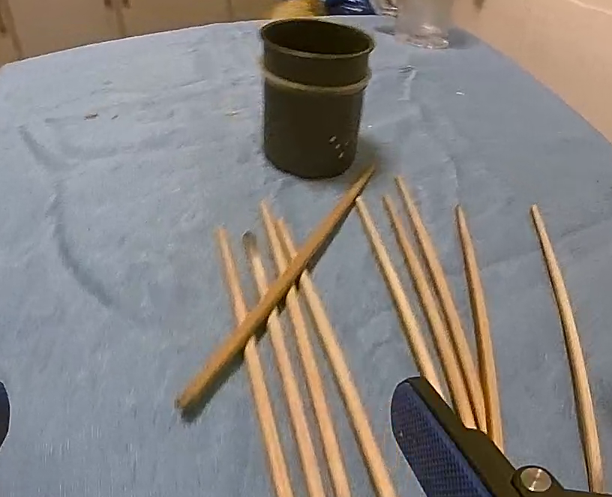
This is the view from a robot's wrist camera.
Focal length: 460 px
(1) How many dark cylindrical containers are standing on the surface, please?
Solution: Just one.
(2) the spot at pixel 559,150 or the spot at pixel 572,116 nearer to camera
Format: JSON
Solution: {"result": "spot at pixel 559,150"}
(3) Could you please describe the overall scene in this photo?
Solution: Several slender wooden sticks, resembling chopsticks, are spread out on a light blue covered surface, with one lying diagonally across some of the others. A dark cylindrical container stands behind them, and a clear object sits near the far edge. Part of a blue and black gripper shows in the foreground.
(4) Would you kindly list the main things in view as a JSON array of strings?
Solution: ["wooden sticks", "dark cylindrical container", "light blue covering", "clear object", "blue and black gripper"]
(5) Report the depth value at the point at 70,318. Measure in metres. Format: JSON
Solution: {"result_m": 0.235}
